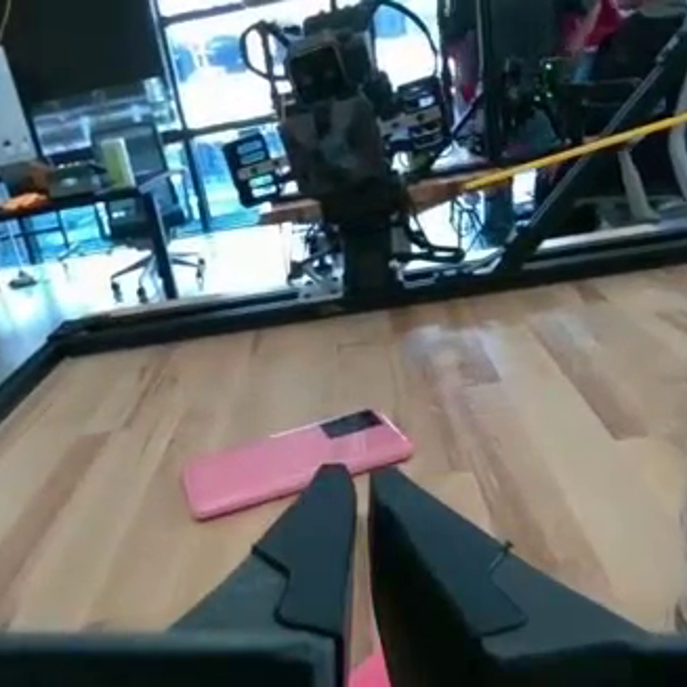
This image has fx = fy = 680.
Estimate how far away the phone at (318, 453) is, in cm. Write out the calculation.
Real size ≈ 14.9 cm
Edge pixels: (188, 493), (397, 430)
Size in the image = √((397 − 188)² + (493 − 430)²) = 218 px
Depth = focal length × real size ÷ size in the image = 680 × 14.9 ÷ 218 = 46.5 cm
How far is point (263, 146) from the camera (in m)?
0.579
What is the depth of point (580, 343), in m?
0.566
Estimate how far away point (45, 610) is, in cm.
37.1
